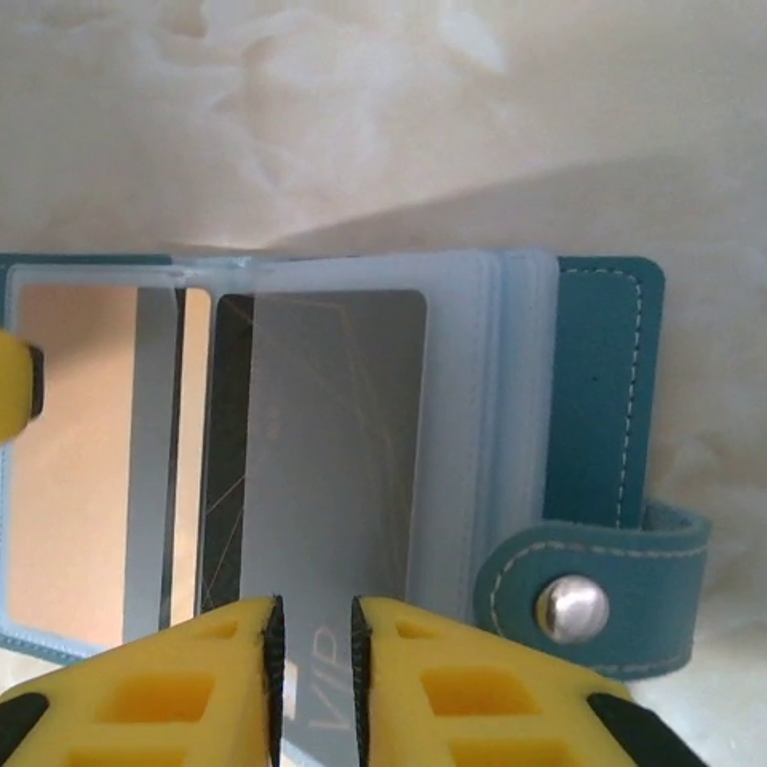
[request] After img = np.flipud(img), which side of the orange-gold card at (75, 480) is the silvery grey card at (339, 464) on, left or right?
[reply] right
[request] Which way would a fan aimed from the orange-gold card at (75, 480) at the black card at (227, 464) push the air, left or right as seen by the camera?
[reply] right
